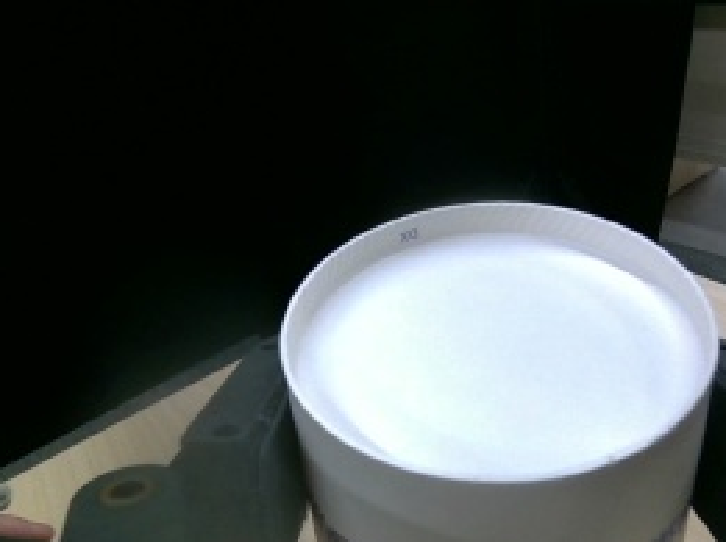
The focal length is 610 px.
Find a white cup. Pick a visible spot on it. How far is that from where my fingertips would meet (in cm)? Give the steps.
Where the fingertips would meet: at (486, 368), depth ≈ 11.2 cm
White cup: at (496, 346), depth ≈ 8.0 cm
Forward = object depth - fingertip depth = 8.0 - 11.2 = -3.2 cm
Right of the fingertips ≈ -0.1 cm
Down from the fingertips ≈ -0.5 cm
Distance = √(forward² + right² + down²) = √((-3.2)² + (-0.1)² + (-0.5)²) = 3.2 cm
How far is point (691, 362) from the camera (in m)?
0.075
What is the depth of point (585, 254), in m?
0.091
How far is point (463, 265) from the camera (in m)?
0.092
